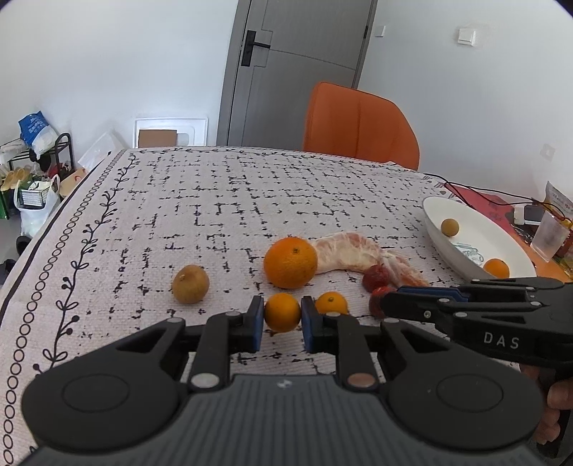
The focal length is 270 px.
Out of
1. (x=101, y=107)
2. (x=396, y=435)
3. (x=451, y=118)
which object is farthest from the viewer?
(x=101, y=107)

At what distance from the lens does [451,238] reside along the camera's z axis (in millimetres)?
331

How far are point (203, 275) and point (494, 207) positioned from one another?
802 mm

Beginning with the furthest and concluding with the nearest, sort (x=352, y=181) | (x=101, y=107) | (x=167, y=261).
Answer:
(x=101, y=107) → (x=352, y=181) → (x=167, y=261)

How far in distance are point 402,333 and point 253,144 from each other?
1.711 m

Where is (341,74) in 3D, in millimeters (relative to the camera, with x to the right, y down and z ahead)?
(386, -1103, 1507)

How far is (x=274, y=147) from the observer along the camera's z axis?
66.86 inches

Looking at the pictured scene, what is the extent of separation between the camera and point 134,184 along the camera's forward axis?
0.982ft

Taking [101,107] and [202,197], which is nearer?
[202,197]

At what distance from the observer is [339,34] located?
4.356 ft

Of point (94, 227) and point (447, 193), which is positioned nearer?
point (94, 227)

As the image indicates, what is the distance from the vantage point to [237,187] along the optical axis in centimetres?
33.4

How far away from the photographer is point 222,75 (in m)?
1.336

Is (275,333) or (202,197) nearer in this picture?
(275,333)

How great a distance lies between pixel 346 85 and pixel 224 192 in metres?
1.671

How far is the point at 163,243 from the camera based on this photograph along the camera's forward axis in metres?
0.218

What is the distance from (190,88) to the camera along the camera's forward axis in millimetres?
1332

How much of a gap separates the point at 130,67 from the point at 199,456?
1742 mm

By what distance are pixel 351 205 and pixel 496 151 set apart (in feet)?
2.888

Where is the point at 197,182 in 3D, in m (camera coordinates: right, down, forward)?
(-0.111, -0.073, 0.326)

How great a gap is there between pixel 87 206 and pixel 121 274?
0.130 meters

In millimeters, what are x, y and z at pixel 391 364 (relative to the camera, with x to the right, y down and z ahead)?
(36, 41, 76)

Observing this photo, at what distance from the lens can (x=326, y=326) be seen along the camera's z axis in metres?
0.105
